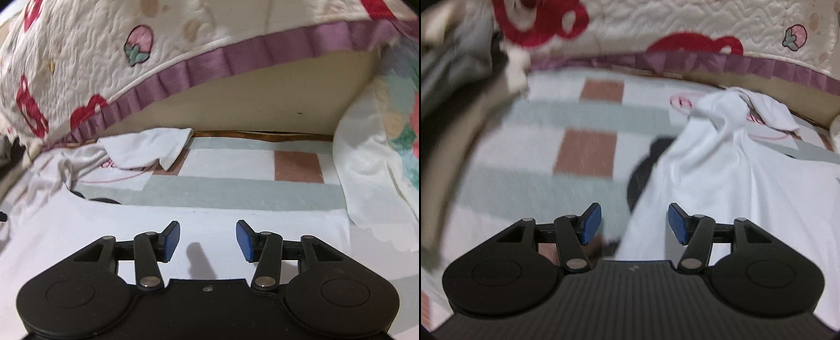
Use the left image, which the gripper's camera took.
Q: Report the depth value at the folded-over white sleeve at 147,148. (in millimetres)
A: 339
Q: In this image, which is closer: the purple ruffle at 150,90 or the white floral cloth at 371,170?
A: white floral cloth
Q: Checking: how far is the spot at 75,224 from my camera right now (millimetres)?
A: 247
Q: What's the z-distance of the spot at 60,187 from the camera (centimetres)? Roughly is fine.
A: 32
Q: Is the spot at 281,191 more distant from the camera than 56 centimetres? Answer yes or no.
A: No
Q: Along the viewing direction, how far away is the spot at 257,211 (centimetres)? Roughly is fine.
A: 22
